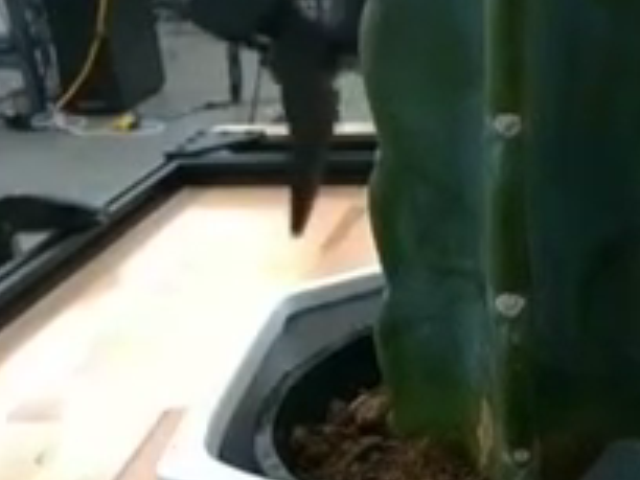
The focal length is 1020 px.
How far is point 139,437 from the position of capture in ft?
1.545

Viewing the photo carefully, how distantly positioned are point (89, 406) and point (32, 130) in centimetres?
398.9

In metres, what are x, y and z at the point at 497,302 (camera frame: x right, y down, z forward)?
(0.029, 0.010, 0.165)

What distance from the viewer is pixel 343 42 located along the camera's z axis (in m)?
0.473

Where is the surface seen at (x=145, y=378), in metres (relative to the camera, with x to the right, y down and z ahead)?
(-0.081, 0.068, 0.523)

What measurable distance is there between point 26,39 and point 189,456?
4131 mm

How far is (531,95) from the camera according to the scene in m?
0.155

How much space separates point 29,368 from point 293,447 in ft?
1.236

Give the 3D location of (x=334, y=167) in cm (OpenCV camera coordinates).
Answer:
(1.4, -5.3, 77.8)

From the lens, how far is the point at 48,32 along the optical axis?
417.8cm

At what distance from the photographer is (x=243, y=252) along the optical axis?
0.667 m

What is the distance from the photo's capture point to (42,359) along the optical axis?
0.558 meters

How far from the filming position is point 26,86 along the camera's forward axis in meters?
4.181

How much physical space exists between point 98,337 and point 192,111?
12.000 feet

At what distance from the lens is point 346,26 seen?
0.471 meters

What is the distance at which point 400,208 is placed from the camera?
0.191m
